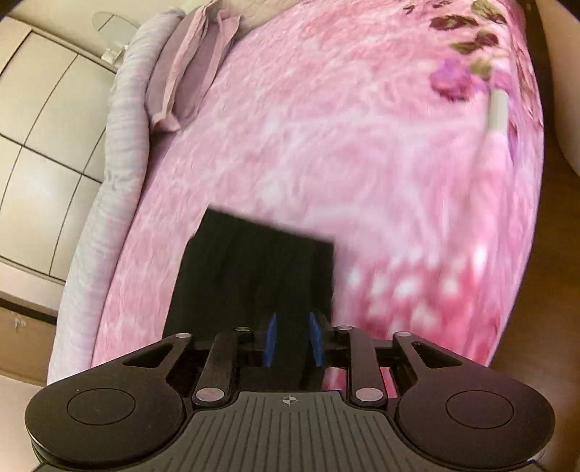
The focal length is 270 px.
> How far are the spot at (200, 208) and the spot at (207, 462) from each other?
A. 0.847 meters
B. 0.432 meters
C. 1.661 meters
B. 0.432 meters
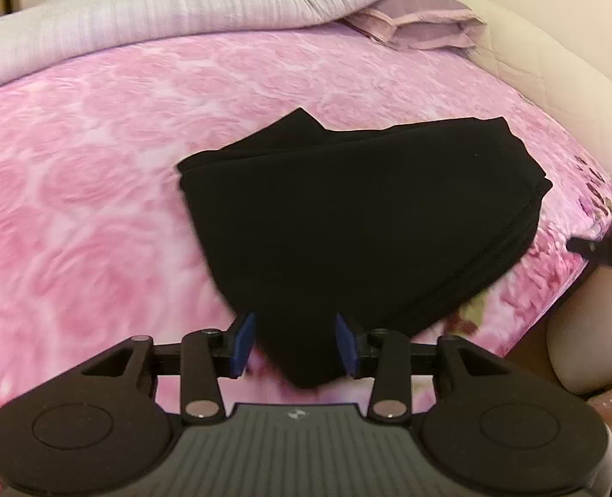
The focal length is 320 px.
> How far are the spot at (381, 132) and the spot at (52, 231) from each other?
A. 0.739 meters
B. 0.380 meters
B. 0.380 meters
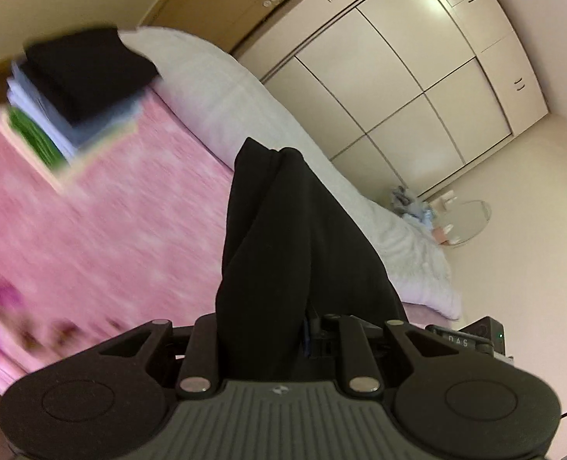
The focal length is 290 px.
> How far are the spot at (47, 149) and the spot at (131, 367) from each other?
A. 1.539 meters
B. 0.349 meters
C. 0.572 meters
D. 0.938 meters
C. 0.572 meters
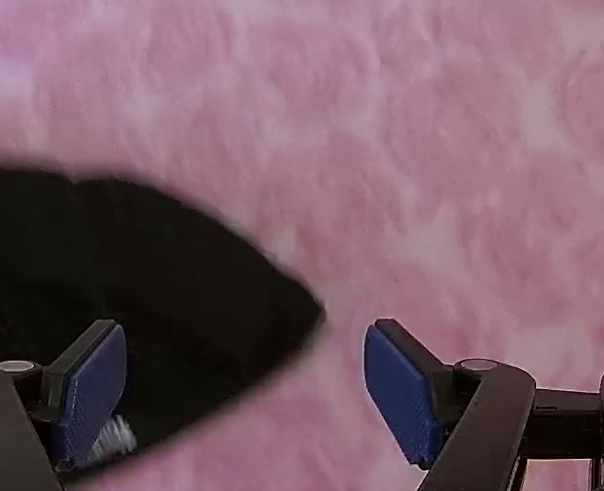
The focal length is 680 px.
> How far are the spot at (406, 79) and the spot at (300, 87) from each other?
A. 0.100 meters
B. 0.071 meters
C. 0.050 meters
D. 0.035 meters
A. 0.100 meters
